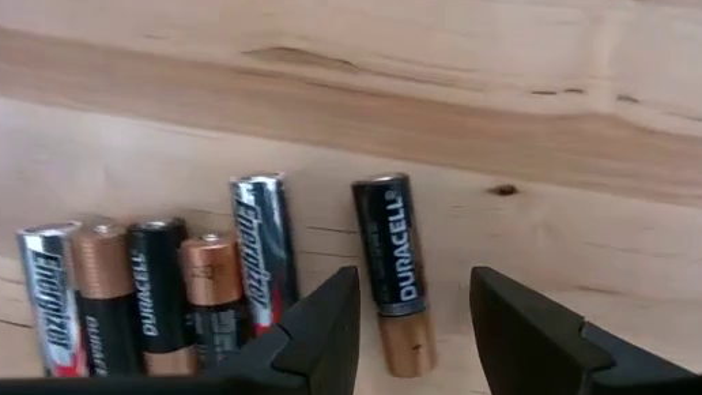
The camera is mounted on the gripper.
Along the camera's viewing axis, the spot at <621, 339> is 6.5 cm out.
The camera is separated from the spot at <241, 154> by 11.5 cm.
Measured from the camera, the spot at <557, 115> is 10.3 cm away.
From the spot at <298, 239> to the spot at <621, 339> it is 7.7 cm.
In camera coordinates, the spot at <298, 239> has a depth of 11.7 cm.
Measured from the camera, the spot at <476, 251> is 11.2 cm away.
